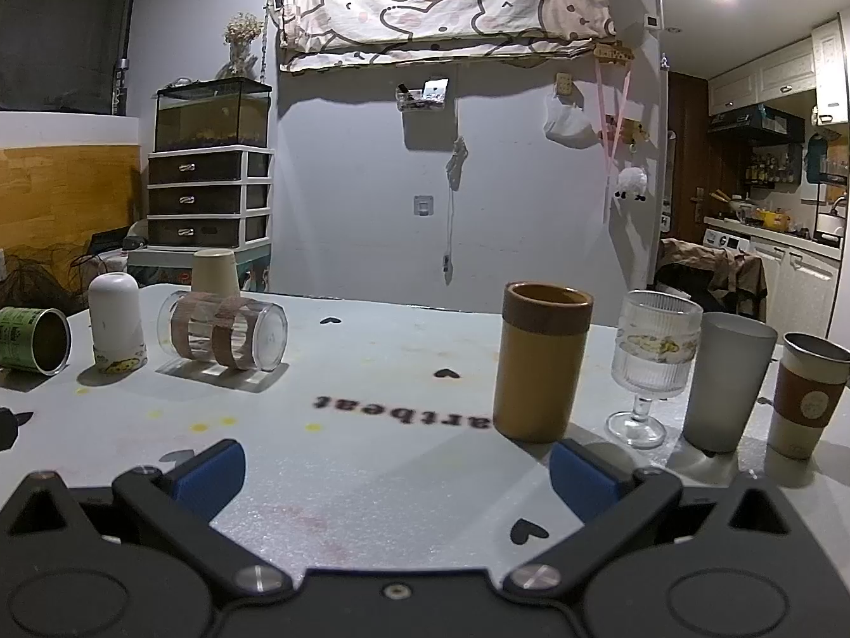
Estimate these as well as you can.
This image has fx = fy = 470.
**Is it wrong to say the upright tan cup isn't to the right of the grey tumbler? Format: JSON**
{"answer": "no"}

**If this photo were mirrored horizontally, which would appear on the right, the grey tumbler or the upright tan cup? Format: JSON**
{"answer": "the upright tan cup"}

